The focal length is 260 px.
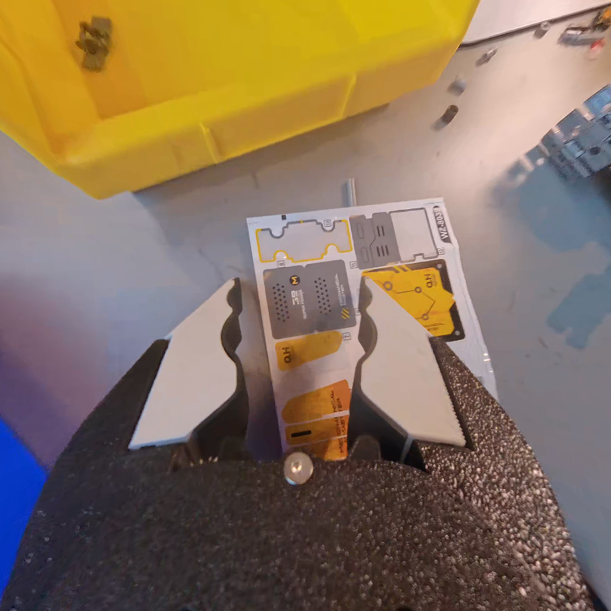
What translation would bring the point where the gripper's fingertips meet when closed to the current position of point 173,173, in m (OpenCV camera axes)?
(-0.068, -0.054, -0.020)

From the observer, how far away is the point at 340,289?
0.516 feet

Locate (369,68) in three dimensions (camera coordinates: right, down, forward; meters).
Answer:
(0.031, -0.115, 0.124)

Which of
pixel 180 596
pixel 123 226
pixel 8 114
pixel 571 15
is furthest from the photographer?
pixel 571 15

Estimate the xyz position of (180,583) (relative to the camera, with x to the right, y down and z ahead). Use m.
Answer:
(-0.019, 0.042, 0.038)

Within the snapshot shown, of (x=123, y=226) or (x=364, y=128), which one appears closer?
(x=123, y=226)

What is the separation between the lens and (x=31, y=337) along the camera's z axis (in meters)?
0.141

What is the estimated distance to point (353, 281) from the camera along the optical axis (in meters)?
0.159

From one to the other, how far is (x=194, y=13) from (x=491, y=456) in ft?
0.947

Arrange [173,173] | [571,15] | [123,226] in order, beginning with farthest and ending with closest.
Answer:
[571,15], [123,226], [173,173]

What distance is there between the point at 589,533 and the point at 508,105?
27.7 centimetres

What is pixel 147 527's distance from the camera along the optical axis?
0.144 feet

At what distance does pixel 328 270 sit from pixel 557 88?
22.7cm

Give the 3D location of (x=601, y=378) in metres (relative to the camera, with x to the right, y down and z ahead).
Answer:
(0.183, 0.045, 0.158)

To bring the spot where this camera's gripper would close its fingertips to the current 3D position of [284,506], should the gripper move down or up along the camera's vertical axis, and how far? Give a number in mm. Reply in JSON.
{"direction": "down", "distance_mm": 51}

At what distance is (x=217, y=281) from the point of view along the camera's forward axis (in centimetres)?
15.3

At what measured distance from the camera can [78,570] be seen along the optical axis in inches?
1.59

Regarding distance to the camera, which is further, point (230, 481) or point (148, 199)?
point (148, 199)

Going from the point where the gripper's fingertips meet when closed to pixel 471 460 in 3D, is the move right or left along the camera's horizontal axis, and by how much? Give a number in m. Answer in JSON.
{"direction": "right", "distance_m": 0.037}

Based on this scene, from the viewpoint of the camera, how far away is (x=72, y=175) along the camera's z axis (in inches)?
4.34

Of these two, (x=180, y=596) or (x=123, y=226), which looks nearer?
(x=180, y=596)

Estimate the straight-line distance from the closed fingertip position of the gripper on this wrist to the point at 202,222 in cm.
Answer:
7.4

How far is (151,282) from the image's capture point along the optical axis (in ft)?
0.493

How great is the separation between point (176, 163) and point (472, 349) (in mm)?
194

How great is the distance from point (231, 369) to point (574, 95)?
308mm

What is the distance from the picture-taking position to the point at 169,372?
0.078 metres

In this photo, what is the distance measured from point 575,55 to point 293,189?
25.0 cm
